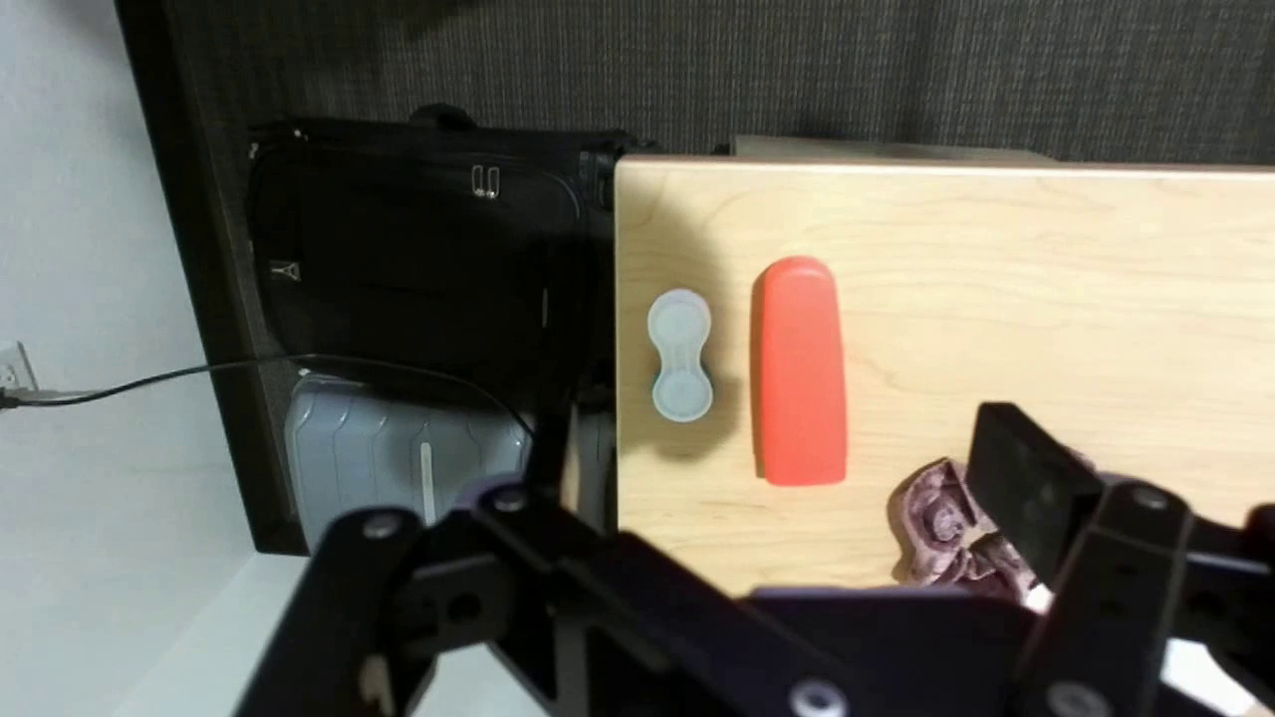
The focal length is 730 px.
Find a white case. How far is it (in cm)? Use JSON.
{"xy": [679, 356], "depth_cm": 35.2}
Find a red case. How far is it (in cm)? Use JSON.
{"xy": [804, 374], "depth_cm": 34.4}
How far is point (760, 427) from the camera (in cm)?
36.5
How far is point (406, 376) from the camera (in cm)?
101.2
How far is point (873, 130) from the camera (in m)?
1.048
